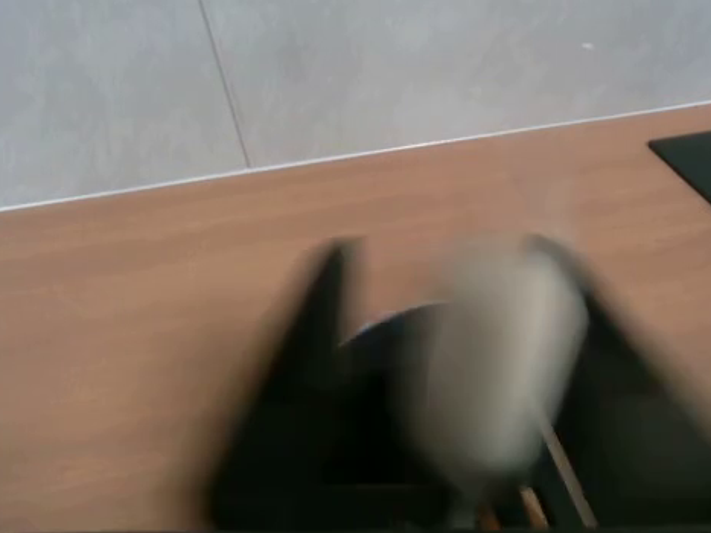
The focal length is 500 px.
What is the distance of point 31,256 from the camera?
55.0 cm

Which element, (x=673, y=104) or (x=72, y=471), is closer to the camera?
(x=72, y=471)

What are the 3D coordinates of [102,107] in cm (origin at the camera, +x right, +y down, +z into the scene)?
(-28.0, -17.8, 58.2)

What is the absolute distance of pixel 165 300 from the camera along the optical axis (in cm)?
49.1

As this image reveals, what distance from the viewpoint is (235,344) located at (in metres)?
0.447

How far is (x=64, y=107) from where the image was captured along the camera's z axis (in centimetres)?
57.5

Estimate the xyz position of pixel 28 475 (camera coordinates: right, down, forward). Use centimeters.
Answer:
(-23.4, 15.1, 37.5)

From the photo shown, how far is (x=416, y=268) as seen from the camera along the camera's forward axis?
501mm

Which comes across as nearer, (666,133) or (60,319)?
(60,319)

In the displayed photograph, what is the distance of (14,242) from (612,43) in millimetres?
744

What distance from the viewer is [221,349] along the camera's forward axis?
44.6 cm

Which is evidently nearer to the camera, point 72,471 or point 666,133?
point 72,471

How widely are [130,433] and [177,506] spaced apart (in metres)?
0.076

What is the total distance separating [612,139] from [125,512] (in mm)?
661

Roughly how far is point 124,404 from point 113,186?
332 mm

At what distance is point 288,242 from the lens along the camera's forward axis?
0.542 metres

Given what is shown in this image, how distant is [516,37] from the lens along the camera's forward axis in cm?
58.6

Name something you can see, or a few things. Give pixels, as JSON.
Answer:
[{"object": "pale utensil handle", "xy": [497, 352]}]
